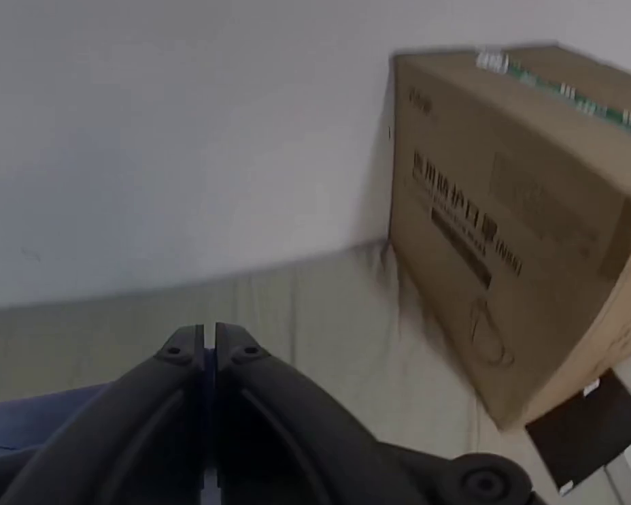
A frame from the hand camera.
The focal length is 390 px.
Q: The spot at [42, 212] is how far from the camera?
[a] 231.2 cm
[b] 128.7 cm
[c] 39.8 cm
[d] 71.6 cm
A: d
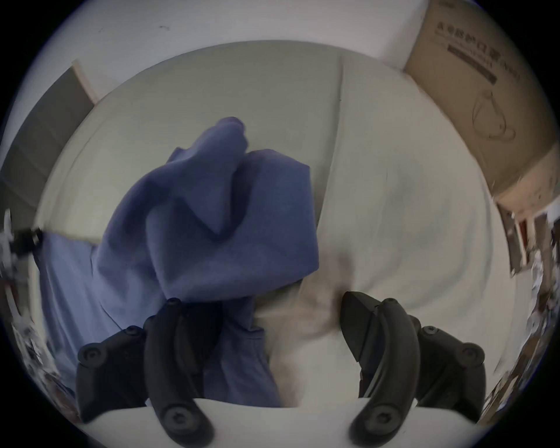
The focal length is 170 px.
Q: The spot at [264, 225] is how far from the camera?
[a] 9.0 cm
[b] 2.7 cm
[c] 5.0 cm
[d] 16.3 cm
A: a
